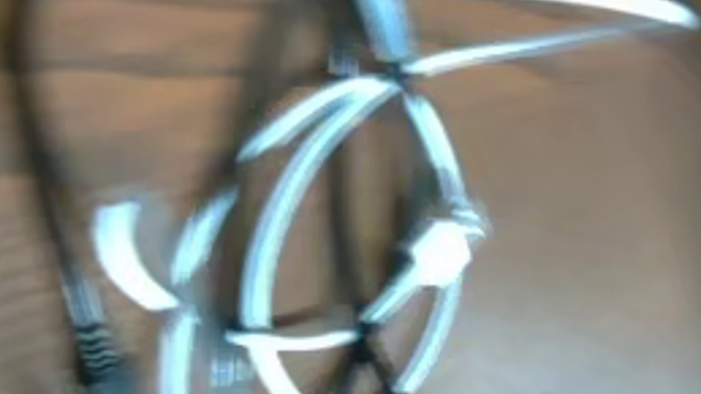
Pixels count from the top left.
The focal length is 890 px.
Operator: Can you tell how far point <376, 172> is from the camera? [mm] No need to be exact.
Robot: 238 millimetres
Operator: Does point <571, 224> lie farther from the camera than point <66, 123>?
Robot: Yep
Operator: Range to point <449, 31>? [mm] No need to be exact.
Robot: 255 millimetres
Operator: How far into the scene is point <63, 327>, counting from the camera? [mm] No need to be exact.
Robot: 170 millimetres
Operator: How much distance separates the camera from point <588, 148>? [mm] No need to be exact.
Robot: 332 millimetres
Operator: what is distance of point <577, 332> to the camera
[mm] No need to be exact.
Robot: 344 millimetres
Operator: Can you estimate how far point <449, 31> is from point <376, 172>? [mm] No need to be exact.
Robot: 50 millimetres
